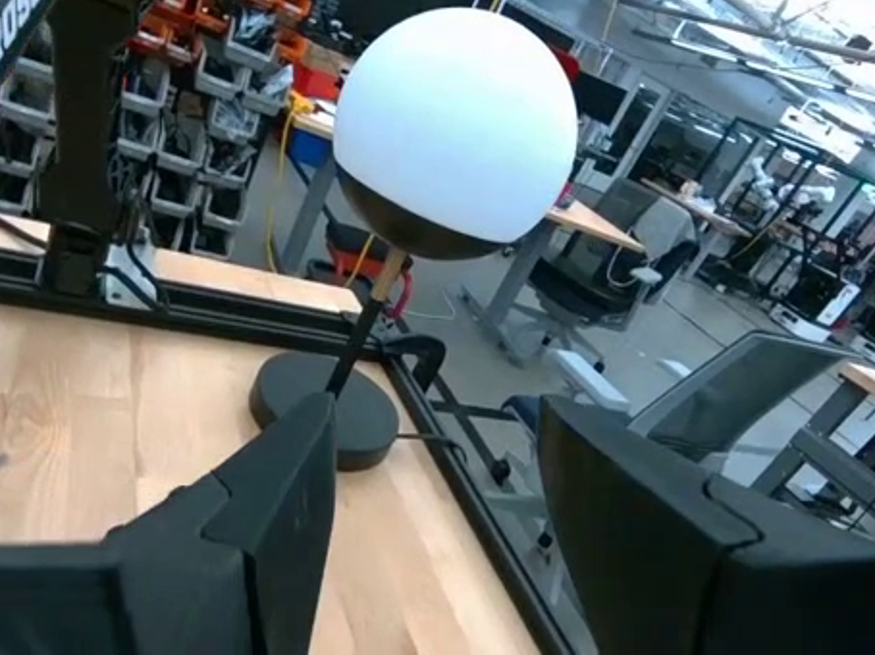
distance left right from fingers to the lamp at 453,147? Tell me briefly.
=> That's 4.7 centimeters right.
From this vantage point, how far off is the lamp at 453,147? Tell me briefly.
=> Depth: 44.8 centimeters.
